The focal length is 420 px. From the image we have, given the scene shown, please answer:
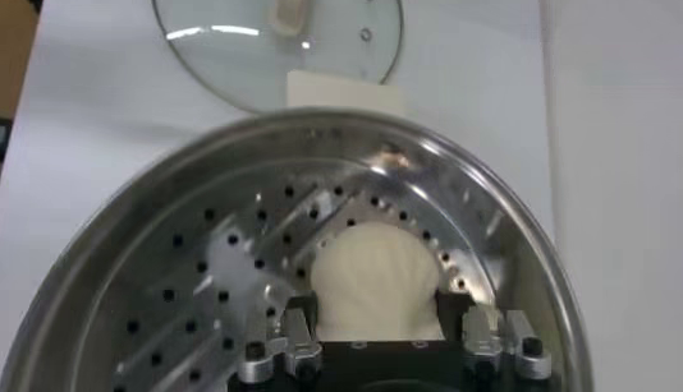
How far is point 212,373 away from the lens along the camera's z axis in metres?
0.253

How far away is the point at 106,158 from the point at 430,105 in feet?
1.166

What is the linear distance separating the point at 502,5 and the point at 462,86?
0.152 metres

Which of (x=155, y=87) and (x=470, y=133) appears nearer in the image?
(x=155, y=87)

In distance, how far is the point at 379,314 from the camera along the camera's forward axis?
214 millimetres

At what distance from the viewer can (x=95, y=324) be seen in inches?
9.30

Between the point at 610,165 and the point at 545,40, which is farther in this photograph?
the point at 545,40

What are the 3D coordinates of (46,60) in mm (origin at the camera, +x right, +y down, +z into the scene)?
(-286, -131, 421)

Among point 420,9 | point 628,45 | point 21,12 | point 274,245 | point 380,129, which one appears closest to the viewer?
point 380,129

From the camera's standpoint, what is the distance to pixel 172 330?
25.2 cm

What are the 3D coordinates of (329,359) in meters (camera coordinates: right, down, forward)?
(-0.004, 0.059, 0.151)

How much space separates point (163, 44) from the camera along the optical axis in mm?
452

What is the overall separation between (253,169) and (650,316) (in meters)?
0.408

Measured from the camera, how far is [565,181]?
20.67 inches

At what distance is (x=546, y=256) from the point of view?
25.9 centimetres

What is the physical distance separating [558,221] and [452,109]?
7.77 inches

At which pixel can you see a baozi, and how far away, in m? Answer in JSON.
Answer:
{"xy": [376, 276], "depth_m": 0.224}

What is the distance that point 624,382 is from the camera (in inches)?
16.17
